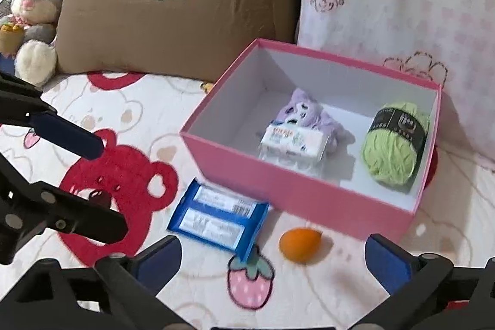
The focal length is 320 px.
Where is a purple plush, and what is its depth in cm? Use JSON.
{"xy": [302, 112], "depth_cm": 45.6}
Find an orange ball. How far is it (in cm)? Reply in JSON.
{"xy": [298, 244], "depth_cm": 36.1}
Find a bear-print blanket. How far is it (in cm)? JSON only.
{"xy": [477, 213], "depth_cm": 37.0}
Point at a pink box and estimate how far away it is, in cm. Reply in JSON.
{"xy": [224, 131], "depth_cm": 46.3}
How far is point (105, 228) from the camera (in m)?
0.141
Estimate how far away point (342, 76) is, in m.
0.444
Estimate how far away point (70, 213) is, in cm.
12.4
